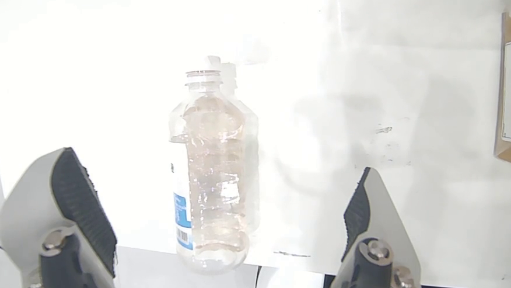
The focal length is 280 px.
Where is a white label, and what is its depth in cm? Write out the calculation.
Position in the image: (179, 163)
Endpoints: (178, 143), (184, 251)
Apparent span = √((184 − 178)² + (251 − 143)²) = 108 px
Physical span ≈ 9.2 cm
Depth = focal length × physical span / apparent span = 280 × 9.2 / 108 = 23.9 cm
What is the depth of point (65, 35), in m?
0.279
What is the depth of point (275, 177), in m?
0.269
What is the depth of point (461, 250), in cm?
24.6
